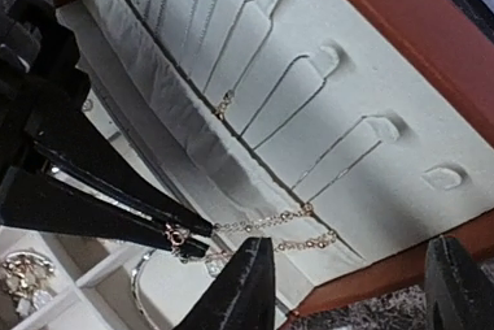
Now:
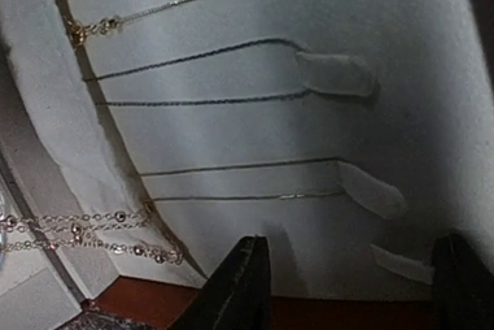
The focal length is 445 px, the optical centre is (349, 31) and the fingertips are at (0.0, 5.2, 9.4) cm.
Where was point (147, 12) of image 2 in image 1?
[238, 78]
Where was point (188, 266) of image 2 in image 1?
[341, 245]
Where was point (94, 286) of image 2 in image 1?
[294, 298]
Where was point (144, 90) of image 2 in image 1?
[263, 129]
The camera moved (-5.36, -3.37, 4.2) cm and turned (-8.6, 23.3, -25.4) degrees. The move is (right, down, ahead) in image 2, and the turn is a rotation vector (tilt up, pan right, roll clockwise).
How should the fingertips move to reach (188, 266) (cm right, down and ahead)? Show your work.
Match in image 1: (341, 245)
Lens distortion: too large to triangulate
Estimated depth: about 12.4 cm
Right of the camera: about -5.2 cm
Down from the camera: about 7.6 cm
Offset = (right, down, depth) - fingertips = (-5.2, 7.6, 12.4) - (0.0, 5.2, 9.4) = (-5.2, 2.4, 3.0) cm
Between the fingers? no
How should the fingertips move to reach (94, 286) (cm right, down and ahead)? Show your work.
Match in image 1: (294, 298)
Lens distortion: too large to triangulate
Estimated depth: about 13.5 cm
Right of the camera: about -10.1 cm
Down from the camera: about 10.0 cm
Offset = (right, down, depth) - fingertips = (-10.1, 10.0, 13.5) - (0.0, 5.2, 9.4) = (-10.1, 4.8, 4.1) cm
Between the fingers? no
